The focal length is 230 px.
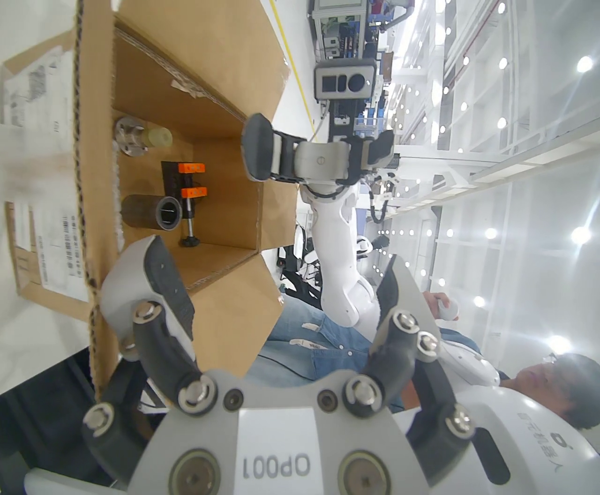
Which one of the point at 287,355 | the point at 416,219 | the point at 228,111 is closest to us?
the point at 228,111

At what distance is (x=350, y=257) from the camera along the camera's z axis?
0.413 metres

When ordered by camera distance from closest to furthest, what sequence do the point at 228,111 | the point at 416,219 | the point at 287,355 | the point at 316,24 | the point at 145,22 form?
the point at 145,22 → the point at 228,111 → the point at 287,355 → the point at 316,24 → the point at 416,219

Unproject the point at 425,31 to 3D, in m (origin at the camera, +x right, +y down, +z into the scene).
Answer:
(3.286, -4.937, 4.777)

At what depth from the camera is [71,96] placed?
15.2 cm

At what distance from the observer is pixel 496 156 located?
466.9cm

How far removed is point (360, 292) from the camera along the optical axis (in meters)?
0.464

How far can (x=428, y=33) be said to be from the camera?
15.696 ft

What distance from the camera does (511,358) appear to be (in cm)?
305.2

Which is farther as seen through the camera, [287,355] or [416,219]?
[416,219]

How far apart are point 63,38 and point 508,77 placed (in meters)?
7.090

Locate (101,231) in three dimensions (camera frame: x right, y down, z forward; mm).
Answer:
(-125, -8, 147)

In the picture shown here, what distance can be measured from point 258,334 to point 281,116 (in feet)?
9.624

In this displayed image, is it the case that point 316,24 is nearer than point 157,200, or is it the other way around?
point 157,200

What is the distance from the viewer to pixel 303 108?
362.7 centimetres

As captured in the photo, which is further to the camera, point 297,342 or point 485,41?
point 485,41

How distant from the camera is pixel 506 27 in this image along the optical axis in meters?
3.951

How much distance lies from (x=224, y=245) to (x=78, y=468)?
571mm

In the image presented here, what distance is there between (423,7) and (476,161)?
3.635 meters

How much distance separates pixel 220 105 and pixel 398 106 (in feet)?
24.683

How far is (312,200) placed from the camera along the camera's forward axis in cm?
34.2

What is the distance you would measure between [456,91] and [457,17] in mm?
1628

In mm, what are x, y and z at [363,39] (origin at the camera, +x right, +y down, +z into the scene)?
(1258, -3250, 3373)
